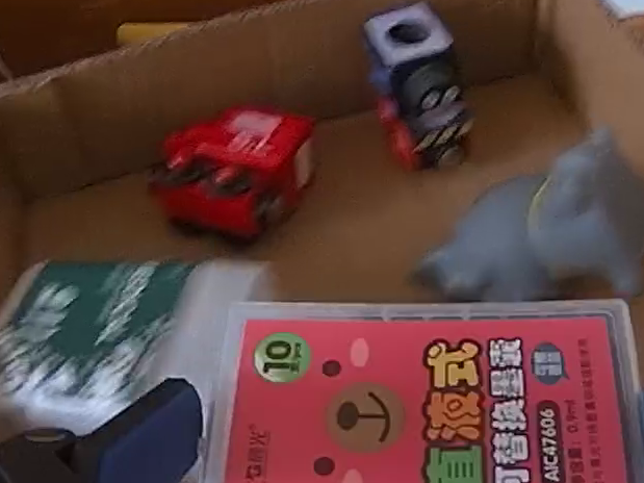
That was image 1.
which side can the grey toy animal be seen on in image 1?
right
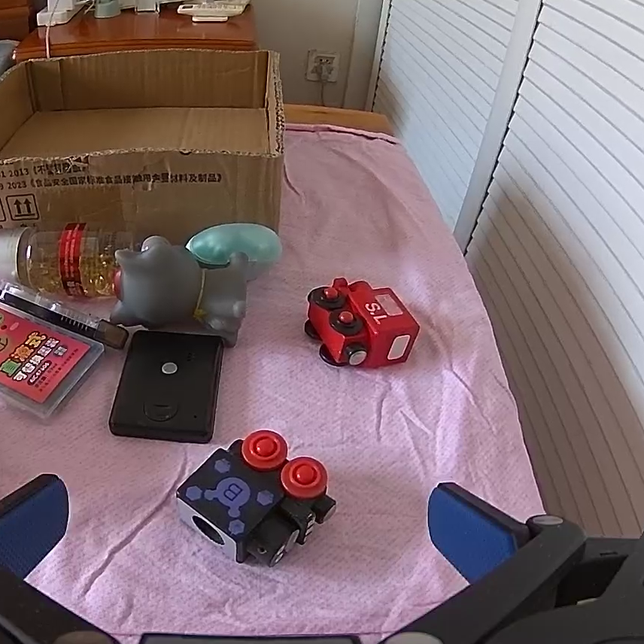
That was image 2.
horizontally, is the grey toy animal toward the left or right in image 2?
left
